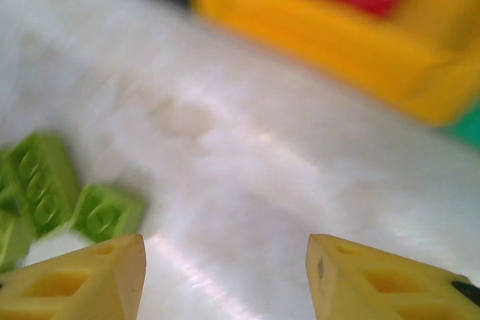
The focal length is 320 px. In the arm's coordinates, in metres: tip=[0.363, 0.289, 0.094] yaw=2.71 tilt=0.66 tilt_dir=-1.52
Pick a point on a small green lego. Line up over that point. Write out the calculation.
Small green lego: pixel (1, 236)
Spot straight below the gripper: (276, 213)
Gap right in the image ≈ -0.178 m
Gap up in the image ≈ -0.019 m
Image right, in the arm's axes = (cos(yaw), sin(yaw)) = (cos(2.71), sin(2.71)) = (-0.908, 0.418)
Image up, in the arm's axes = (-sin(yaw), cos(yaw)) = (-0.418, -0.908)
Move = gap right * image right + gap up * image up = -0.178 * (-0.908, 0.418) + (-0.019) * (-0.418, -0.908) = (0.170, -0.057) m
Target = tip + move = (0.363, 0.289) + (0.170, -0.057) = (0.533, 0.232) m
Length of the move = sqrt(0.170^2 + (-0.057)^2) = 0.179 m
Lined up already (within 0.02 m)? 0.179 >= 0.02, so no
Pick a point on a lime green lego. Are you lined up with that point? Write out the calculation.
Lime green lego: pixel (107, 214)
Spot straight below the gripper: (276, 213)
Gap right in the image ≈ -0.093 m
Gap up in the image ≈ -0.001 m
Image right, in the arm's axes = (cos(yaw), sin(yaw)) = (cos(2.71), sin(2.71)) = (-0.908, 0.418)
Image up, in the arm's axes = (-sin(yaw), cos(yaw)) = (-0.418, -0.908)
Move = gap right * image right + gap up * image up = -0.093 * (-0.908, 0.418) + (-0.001) * (-0.418, -0.908) = (0.085, -0.038) m
Target = tip + move = (0.363, 0.289) + (0.085, -0.038) = (0.448, 0.251) m
Length of the move = sqrt(0.085^2 + (-0.038)^2) = 0.093 m
Lined up (within 0.02 m)? 0.093 >= 0.02, so no
